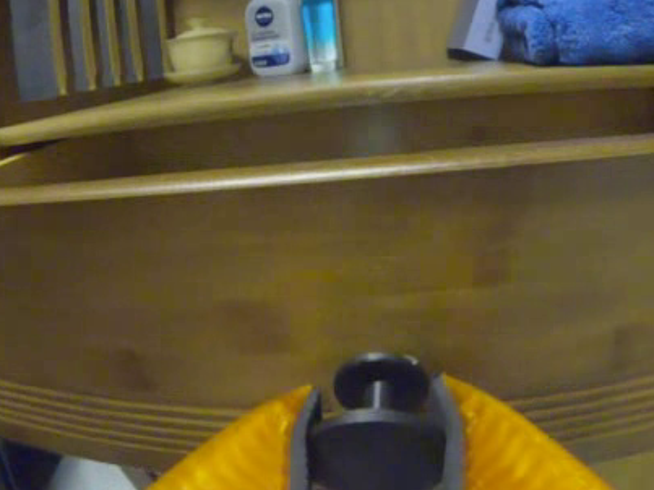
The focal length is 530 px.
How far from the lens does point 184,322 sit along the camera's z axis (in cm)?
15.5

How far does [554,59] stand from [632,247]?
0.629ft

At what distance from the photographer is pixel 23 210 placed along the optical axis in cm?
14.8

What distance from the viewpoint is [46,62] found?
623mm

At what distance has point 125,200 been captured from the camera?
0.463 feet

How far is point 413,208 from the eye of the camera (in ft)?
0.432

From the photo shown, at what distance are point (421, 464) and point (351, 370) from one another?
0.038 metres

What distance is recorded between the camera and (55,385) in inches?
6.96

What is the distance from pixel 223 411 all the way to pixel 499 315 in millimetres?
95

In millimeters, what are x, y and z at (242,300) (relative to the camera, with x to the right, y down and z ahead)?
(-24, 18, 149)

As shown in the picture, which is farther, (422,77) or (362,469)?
(422,77)

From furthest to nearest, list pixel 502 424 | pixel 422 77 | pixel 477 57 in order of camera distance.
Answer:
pixel 477 57 > pixel 422 77 > pixel 502 424

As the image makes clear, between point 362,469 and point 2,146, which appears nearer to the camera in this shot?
point 362,469

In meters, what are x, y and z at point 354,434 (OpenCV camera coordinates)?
(0.005, 0.051, 0.118)

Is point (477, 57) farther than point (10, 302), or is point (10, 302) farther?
point (477, 57)

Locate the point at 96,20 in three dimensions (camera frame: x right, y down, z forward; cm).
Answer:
(-22.9, -23.7, 43.3)

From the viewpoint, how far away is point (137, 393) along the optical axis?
171 millimetres

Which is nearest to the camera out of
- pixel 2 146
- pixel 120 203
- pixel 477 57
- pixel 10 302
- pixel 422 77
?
pixel 120 203

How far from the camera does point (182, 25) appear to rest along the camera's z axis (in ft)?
1.988

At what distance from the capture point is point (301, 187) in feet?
0.436

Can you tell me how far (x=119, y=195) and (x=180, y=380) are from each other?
0.071 metres

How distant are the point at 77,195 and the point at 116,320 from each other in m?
0.046

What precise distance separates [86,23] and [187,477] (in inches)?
18.76
